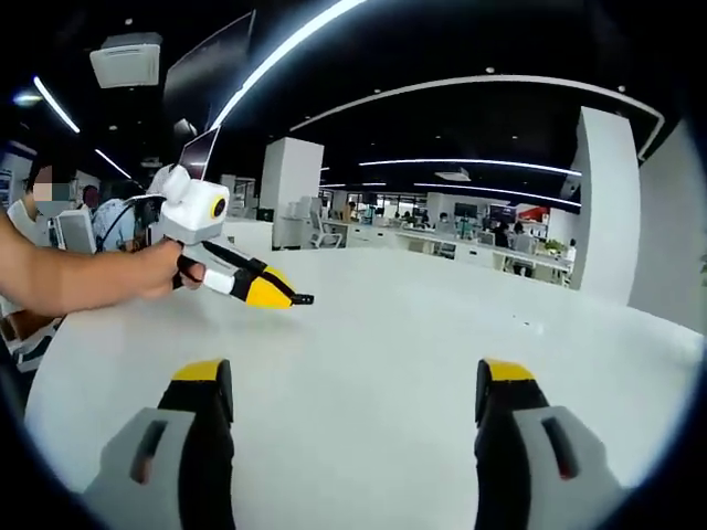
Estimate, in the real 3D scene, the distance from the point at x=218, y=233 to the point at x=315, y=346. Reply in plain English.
The straight-line distance between the point at x=218, y=233 and the point at x=315, y=346 is 182 mm.
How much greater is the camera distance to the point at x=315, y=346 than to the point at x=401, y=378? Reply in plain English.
Along the optical axis, the point at x=315, y=346 is offset behind the point at x=401, y=378 by 43 mm.
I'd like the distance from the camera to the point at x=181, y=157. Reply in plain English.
The distance from the camera to the point at x=181, y=157 is 734 mm.
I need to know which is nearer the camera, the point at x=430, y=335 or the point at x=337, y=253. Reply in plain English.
Checking the point at x=430, y=335 against the point at x=337, y=253, the one with less depth is the point at x=430, y=335.
